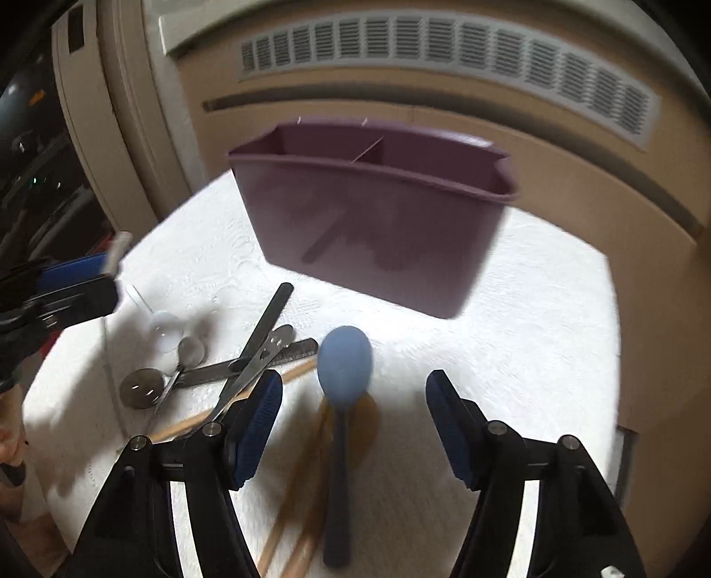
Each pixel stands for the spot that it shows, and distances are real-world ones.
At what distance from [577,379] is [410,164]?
0.681 ft

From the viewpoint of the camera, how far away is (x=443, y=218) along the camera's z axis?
0.418 ft

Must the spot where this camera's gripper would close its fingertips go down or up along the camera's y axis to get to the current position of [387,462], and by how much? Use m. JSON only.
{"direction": "down", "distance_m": 0.054}

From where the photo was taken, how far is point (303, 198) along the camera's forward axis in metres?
0.156

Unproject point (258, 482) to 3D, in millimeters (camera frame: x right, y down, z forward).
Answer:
(-56, 106, 127)

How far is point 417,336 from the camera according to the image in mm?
184

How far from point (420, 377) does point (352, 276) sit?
8.5 centimetres

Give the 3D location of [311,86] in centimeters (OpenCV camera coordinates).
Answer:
(-6.1, -30.8, 29.9)

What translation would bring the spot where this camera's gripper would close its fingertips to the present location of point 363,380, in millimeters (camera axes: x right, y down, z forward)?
(5, 12, 33)

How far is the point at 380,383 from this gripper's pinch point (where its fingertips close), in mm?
42

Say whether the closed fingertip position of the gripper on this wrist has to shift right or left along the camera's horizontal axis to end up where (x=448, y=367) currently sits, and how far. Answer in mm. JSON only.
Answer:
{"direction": "right", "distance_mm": 60}

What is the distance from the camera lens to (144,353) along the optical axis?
181 millimetres

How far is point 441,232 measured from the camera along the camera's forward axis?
0.441 ft

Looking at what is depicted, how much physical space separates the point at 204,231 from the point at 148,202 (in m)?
0.439

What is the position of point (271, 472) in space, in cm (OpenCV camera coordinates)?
(-4.8, 10.0, 13.2)

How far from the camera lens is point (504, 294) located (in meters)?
0.203

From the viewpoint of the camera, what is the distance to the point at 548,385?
0.152m

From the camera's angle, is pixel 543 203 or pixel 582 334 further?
pixel 543 203

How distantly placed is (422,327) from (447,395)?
9.9cm

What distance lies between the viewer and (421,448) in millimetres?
138

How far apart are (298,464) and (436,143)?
0.739ft

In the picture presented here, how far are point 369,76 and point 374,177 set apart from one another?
25.3 cm

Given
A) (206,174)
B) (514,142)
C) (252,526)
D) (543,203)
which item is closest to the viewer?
(252,526)

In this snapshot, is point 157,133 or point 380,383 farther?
point 157,133

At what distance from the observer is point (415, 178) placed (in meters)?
0.117

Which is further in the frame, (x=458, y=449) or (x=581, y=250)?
(x=581, y=250)

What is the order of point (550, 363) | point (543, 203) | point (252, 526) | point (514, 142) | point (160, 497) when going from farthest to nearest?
1. point (543, 203)
2. point (514, 142)
3. point (550, 363)
4. point (252, 526)
5. point (160, 497)
